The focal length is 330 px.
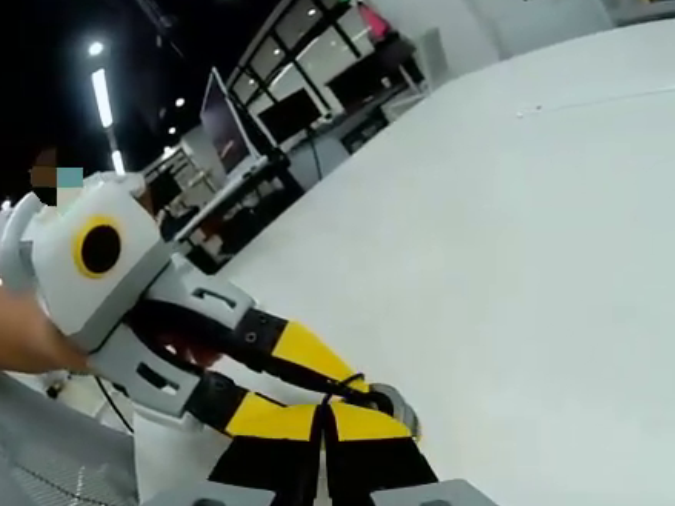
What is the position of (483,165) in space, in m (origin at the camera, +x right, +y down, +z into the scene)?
(0.155, -0.091, 0.310)

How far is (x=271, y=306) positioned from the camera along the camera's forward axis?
324 millimetres

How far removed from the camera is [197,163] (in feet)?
13.855

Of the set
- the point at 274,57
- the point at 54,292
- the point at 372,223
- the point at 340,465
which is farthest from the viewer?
the point at 274,57

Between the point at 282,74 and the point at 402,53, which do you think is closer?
the point at 402,53

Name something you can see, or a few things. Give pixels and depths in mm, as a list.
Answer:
- small wheel [391,403]: 130 mm

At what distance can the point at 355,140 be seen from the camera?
2.033 metres

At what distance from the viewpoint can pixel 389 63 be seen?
201.8 cm

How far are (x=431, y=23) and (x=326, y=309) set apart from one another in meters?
2.090

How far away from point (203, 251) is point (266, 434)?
353.0 cm

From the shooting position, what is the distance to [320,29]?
9.650ft

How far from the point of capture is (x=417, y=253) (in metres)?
0.254

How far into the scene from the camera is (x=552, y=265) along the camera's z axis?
15.6 cm

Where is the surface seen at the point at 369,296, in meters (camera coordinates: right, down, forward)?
(0.024, 0.033, 0.243)

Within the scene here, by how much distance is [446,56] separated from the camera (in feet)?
5.557

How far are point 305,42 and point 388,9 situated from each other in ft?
5.874

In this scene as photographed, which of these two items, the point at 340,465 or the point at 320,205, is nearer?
the point at 340,465

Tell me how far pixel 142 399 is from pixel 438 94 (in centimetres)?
96.2
